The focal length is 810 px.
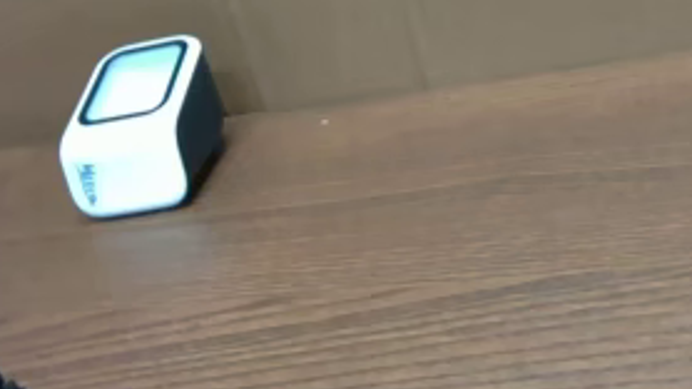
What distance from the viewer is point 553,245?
16.61 inches

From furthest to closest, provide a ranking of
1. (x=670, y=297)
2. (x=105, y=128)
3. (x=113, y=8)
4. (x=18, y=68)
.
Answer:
1. (x=18, y=68)
2. (x=113, y=8)
3. (x=105, y=128)
4. (x=670, y=297)

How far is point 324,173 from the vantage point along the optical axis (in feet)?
1.871

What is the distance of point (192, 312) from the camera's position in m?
0.469

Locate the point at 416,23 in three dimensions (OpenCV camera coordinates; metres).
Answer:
(0.056, -0.134, 0.624)

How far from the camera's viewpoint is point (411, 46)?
635 millimetres

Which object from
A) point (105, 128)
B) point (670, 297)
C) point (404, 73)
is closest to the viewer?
point (670, 297)

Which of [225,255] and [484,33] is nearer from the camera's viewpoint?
[225,255]

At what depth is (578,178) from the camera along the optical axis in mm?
469

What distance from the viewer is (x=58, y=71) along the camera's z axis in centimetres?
75.6

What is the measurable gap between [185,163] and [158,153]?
20mm

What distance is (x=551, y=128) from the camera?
0.529 metres

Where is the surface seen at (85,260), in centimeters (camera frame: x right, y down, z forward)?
(-16.8, 4.2, 56.0)

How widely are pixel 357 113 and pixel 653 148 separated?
0.247 metres

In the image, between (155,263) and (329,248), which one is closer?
(329,248)

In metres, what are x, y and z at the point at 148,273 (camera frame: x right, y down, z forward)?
(-0.120, 0.047, 0.523)

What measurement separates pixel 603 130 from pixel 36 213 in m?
0.430

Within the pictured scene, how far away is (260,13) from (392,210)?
244mm

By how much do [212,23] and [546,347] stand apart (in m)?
0.431

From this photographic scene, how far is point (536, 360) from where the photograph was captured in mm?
356

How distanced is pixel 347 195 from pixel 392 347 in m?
0.159

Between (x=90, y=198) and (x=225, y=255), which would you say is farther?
(x=90, y=198)

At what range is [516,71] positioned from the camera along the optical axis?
619mm
